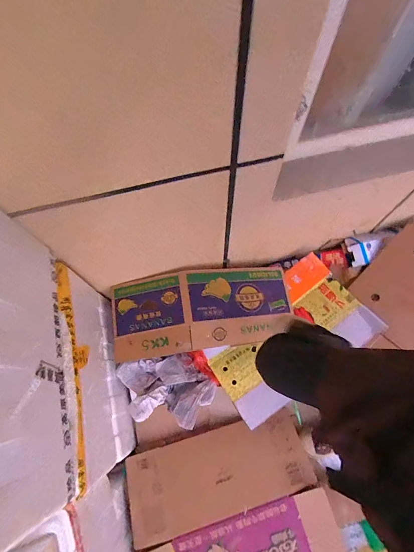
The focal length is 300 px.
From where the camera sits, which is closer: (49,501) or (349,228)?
(49,501)

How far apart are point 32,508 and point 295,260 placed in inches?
47.35

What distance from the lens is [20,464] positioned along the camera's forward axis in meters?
0.509

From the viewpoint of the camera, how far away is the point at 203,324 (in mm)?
1109

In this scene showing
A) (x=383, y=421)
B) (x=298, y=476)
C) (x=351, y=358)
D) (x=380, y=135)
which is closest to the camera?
(x=383, y=421)

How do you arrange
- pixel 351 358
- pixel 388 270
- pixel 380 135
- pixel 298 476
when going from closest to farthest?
pixel 351 358
pixel 380 135
pixel 298 476
pixel 388 270

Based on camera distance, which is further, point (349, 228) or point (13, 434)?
point (349, 228)

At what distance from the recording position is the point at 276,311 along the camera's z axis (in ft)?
4.003

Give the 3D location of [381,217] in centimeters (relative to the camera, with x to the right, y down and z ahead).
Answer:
(68.5, -23.2, 119.2)

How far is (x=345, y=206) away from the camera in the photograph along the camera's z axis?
1187 millimetres

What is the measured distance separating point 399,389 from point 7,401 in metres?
0.637

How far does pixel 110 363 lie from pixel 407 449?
92.1 cm

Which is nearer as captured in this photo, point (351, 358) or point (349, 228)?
point (351, 358)

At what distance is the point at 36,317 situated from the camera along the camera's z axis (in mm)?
672

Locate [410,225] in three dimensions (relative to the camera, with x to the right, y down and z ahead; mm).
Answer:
(824, -204, 1224)

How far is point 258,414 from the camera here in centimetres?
109.2

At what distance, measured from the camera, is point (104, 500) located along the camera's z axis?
0.898 metres

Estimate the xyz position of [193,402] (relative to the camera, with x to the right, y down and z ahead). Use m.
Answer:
(-0.048, 0.459, 1.094)

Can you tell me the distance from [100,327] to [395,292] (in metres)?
1.146

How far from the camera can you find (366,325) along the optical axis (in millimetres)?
1180

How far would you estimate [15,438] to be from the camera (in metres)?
0.510

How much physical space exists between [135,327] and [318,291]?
2.469 feet

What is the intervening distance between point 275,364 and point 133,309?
2.274ft
